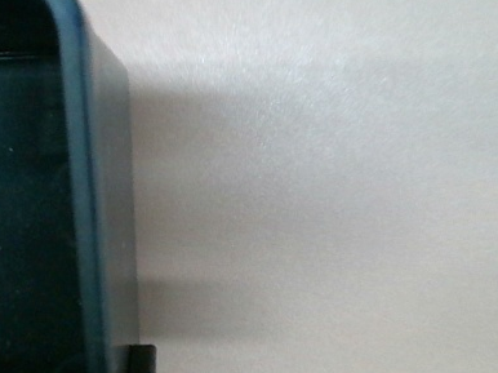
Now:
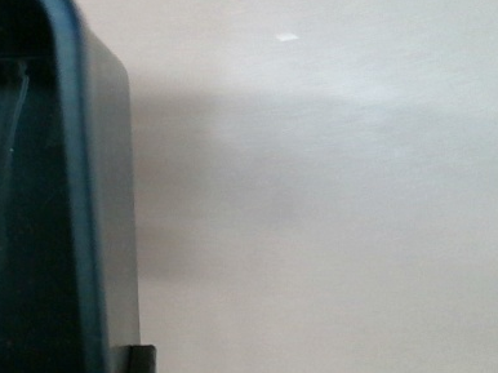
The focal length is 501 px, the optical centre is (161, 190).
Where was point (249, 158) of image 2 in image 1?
out of view
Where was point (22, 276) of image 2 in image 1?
moved
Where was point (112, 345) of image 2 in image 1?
on the gripper
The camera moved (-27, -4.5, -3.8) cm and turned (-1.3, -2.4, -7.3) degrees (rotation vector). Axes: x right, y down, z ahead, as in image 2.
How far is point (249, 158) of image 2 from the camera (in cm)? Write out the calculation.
In image 1: out of view, so can't triangulate
Depth by eye ≈ 27.4 cm
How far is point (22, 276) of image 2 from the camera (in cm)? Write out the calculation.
In image 1: it moved, so can't triangulate
Depth by eye ≈ 19.4 cm
